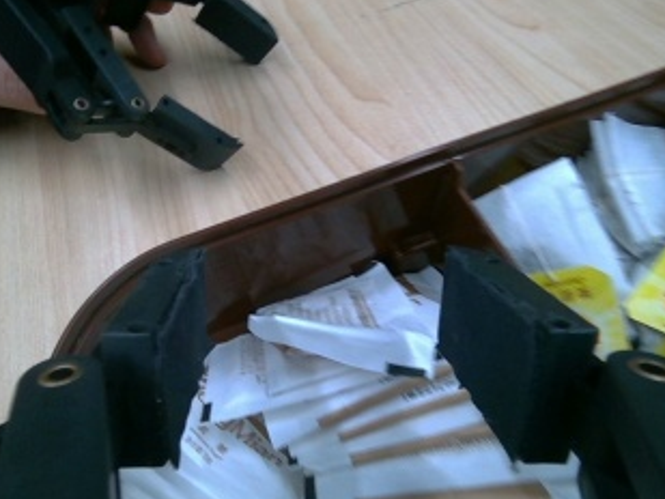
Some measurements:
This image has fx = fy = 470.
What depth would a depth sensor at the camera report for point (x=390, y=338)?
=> 4.7 inches
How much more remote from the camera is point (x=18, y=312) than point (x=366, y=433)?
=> 2.3 inches
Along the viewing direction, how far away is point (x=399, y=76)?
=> 9.7 inches
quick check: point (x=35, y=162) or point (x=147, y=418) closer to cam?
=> point (x=147, y=418)
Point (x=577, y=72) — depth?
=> 9.6 inches
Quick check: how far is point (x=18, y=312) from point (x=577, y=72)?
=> 11.2 inches
